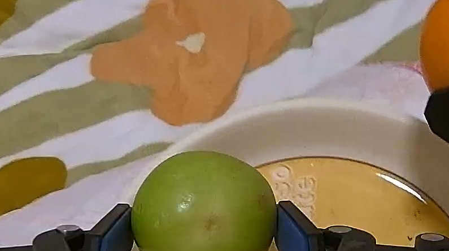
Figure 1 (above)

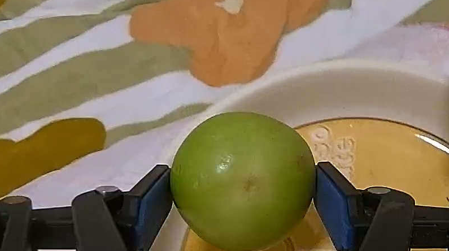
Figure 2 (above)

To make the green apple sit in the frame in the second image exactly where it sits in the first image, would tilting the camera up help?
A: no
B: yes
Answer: B
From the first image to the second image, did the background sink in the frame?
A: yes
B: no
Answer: B
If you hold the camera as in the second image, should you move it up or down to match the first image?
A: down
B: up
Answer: B
